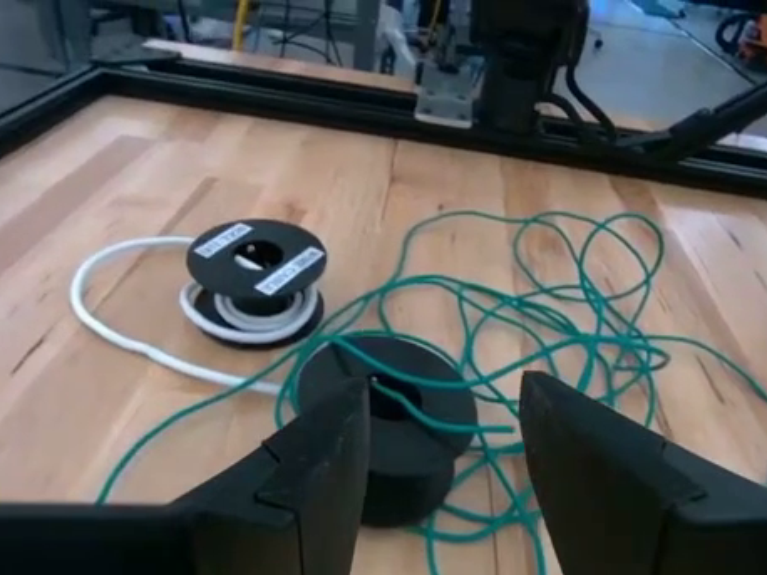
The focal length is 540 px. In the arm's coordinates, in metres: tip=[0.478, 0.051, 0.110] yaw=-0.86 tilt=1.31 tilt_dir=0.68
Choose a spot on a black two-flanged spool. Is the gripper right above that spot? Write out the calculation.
Black two-flanged spool: pixel (258, 259)
Where the gripper would land: below the image
Gap right in the image ≈ -0.072 m
Gap up in the image ≈ 0.163 m
Image right, in the arm's axes = (cos(yaw), sin(yaw)) = (cos(-0.86), sin(-0.86)) = (0.652, -0.758)
Image up, in the arm's axes = (-sin(yaw), cos(yaw)) = (0.758, 0.652)
Move = gap right × image right + gap up × image up = -0.072 × (0.652, -0.758) + 0.163 × (0.758, 0.652) = (0.077, 0.161) m
Target = tip + move = (0.478, 0.051) + (0.077, 0.161) = (0.555, 0.212) m
Distance to move = √(0.077² + 0.161²) = 0.178 m
Lined up (within 0.02 m)? 0.178 ≥ 0.02, so no
